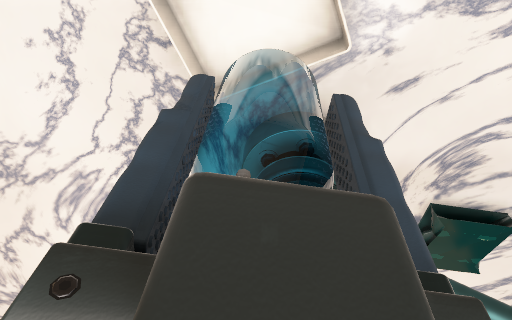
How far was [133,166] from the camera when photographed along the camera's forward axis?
100mm

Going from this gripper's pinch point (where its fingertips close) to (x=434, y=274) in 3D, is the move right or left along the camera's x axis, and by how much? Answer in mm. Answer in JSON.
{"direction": "right", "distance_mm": 33}

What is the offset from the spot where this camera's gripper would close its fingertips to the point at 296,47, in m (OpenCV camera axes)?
(0.039, -0.100, 0.230)

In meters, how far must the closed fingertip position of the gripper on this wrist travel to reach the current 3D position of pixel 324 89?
0.277

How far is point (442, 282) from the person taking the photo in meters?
0.078

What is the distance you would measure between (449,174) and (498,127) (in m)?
0.085

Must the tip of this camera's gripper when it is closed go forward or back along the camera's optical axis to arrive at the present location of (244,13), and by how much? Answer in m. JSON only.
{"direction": "forward", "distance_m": 0.212}

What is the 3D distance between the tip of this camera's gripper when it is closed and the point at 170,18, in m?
0.256

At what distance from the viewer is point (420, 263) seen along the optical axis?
84 millimetres

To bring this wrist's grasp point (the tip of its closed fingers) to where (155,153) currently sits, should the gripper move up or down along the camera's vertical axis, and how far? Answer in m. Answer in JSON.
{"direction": "down", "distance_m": 0.026}

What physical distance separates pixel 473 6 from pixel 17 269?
84.3cm

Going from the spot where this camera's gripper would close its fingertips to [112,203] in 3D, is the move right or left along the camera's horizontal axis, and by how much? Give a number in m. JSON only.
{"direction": "left", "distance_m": 0.043}

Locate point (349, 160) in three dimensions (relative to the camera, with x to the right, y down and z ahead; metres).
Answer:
(0.032, 0.000, 0.120)

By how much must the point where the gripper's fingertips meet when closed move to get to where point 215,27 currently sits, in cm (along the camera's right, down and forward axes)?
(-5.3, -12.0, 22.3)

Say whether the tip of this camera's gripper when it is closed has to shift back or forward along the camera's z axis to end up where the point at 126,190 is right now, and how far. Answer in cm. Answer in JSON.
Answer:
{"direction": "back", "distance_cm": 7.5}

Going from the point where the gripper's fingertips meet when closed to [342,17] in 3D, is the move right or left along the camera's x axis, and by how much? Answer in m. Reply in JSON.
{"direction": "right", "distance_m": 0.076}

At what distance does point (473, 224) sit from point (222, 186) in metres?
0.557

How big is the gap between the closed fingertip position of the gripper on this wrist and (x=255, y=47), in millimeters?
254

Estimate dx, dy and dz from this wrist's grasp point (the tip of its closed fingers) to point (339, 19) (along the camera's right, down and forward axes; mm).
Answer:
(82, -122, 206)

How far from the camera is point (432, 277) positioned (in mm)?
79
